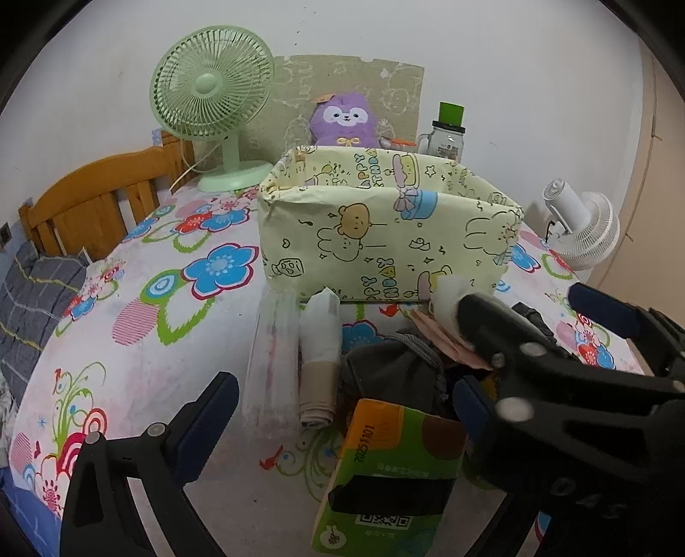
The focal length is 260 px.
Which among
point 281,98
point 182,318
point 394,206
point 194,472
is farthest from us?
point 281,98

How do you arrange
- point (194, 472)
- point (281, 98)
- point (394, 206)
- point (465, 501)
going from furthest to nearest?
point (281, 98) → point (394, 206) → point (465, 501) → point (194, 472)

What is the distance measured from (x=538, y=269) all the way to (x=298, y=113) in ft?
1.903

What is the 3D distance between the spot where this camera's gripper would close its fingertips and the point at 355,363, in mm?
7

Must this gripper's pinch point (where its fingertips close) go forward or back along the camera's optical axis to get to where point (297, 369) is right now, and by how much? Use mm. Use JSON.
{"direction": "forward", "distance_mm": 21}

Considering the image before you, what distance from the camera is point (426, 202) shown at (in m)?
0.154

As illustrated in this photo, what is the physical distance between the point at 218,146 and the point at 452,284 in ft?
2.073

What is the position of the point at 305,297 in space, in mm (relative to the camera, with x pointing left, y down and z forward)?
(30, -2, 205)

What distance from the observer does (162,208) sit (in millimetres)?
379

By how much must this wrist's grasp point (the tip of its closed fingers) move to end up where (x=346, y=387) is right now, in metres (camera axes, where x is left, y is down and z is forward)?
(-0.001, 0.016, 0.016)

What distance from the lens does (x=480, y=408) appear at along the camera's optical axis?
8.2cm

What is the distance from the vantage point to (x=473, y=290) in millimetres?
134

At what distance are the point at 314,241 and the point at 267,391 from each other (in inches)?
3.89

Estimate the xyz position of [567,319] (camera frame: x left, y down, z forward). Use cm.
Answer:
(-24.5, 2.2, 21.4)

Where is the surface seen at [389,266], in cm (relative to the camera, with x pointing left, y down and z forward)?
(-3.2, -2.4, 18.7)

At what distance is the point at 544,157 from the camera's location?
566 millimetres

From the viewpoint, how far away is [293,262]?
0.592 feet

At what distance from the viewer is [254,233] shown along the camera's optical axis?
0.303m

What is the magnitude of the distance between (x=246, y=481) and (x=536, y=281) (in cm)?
34.9

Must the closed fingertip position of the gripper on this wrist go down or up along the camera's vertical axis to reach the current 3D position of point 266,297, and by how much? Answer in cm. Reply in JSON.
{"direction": "up", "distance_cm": 3.6}

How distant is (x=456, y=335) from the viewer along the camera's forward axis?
0.420ft

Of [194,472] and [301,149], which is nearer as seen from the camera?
[194,472]

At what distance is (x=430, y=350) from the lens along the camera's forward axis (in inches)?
5.56

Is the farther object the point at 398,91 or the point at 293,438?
the point at 398,91

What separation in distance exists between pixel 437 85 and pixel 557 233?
53.6 centimetres

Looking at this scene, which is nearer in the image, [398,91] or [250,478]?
[250,478]

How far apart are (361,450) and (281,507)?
6.3 centimetres
